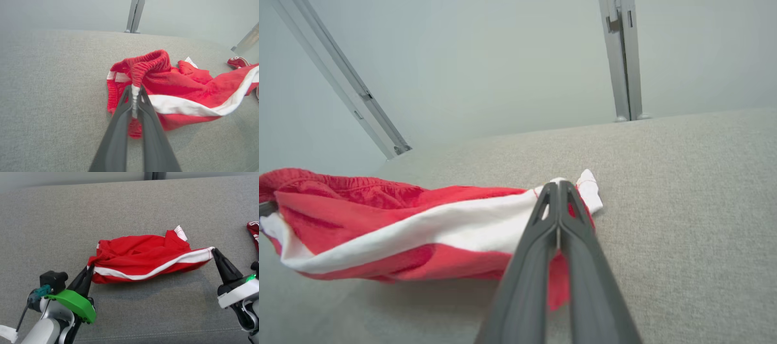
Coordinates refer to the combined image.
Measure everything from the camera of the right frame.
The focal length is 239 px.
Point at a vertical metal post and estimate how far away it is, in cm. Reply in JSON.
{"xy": [621, 59], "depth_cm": 60.9}
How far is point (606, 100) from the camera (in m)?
0.687
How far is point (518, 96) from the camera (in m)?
0.767
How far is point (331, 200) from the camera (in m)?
0.193
